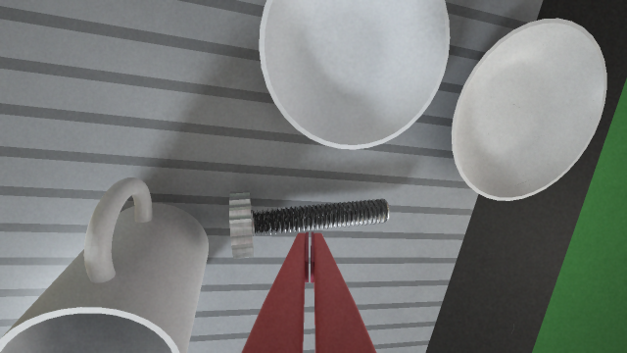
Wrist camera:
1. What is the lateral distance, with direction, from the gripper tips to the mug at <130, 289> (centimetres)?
left by 8.3
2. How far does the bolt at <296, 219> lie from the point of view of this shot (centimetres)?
21.3
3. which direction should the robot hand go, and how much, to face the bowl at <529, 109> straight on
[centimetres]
right by 19.1, up by 3.2
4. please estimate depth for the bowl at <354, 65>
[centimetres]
21.1
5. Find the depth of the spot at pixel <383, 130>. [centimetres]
20.8
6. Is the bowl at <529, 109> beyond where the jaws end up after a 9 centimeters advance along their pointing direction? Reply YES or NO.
YES
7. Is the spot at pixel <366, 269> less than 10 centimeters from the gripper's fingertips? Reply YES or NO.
NO
